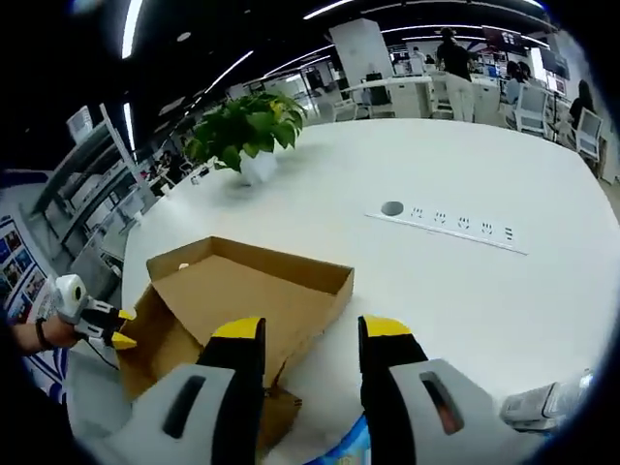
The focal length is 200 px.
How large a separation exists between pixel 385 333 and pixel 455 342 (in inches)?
6.03

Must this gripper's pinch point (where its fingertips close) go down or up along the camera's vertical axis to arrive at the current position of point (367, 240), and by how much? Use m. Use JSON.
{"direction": "up", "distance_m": 0.038}

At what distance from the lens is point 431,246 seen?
251 mm

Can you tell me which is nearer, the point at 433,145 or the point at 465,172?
the point at 465,172

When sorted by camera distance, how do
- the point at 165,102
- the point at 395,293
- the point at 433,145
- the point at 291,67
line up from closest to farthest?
the point at 395,293 → the point at 433,145 → the point at 165,102 → the point at 291,67

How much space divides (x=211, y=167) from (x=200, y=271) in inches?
44.03

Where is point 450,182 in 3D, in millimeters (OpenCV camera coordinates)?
(275, -91, 325)

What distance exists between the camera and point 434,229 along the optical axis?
0.269m

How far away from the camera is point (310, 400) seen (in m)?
0.160

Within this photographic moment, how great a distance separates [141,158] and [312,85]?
17.389 ft

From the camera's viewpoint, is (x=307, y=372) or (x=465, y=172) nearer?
(x=307, y=372)

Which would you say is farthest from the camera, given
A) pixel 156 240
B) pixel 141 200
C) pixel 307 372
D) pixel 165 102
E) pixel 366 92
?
pixel 165 102

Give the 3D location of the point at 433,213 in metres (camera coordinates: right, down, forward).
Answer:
(0.200, -0.025, 0.290)

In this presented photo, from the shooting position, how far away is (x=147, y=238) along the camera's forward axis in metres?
0.738

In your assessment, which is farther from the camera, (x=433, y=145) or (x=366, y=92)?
(x=366, y=92)

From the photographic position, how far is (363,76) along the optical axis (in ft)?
12.603

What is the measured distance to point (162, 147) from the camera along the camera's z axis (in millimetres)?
4390

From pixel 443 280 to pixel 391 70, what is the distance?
5.313 metres

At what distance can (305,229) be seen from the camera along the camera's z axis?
1.234 feet

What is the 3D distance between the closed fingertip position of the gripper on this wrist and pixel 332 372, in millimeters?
112

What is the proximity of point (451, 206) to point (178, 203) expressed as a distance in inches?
43.60

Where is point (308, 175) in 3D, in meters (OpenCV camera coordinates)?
(-0.006, -0.144, 0.539)

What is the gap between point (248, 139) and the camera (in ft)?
1.619

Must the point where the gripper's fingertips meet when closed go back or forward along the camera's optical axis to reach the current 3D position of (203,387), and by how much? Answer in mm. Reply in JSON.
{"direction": "back", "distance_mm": 83}

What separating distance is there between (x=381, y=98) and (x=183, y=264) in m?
4.495

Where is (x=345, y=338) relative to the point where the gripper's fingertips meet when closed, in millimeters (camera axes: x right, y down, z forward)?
(28, 69, 78)

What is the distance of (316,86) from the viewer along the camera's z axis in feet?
15.819
